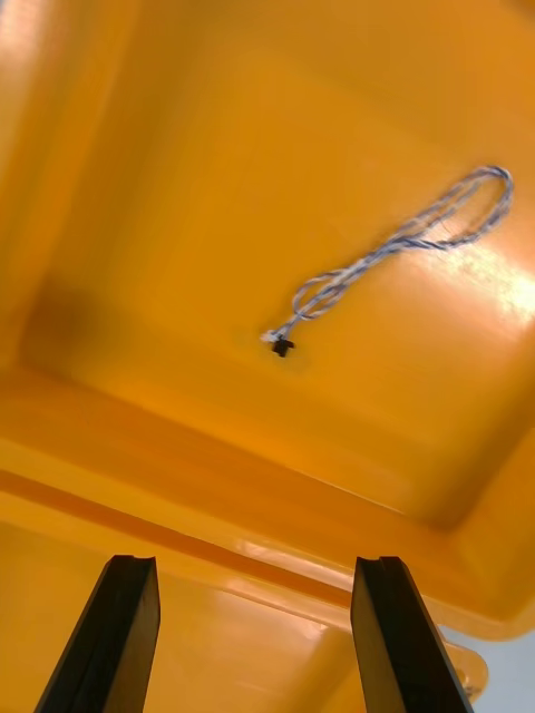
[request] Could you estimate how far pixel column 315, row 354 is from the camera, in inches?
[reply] around 10.0 in
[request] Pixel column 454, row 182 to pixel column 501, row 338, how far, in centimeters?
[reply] around 9.4 cm
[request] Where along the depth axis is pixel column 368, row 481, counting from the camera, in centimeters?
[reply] around 28.5 cm
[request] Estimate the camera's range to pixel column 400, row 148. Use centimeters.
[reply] around 22.0 cm
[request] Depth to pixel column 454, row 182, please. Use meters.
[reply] around 0.226 m
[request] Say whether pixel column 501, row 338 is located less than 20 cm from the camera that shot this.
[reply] no
